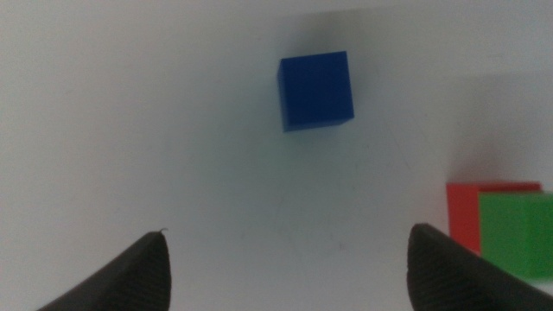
In the gripper's forward direction, the gap from the tips to the blue cube at column 314, row 76 measures 0.186m.
For the arm to point straight at the blue cube at column 314, row 76, its up/down shift in the gripper's own frame is 0.019m up.
The TCP must translate sideways to align with the blue cube at column 314, row 76, by 0.023m right.
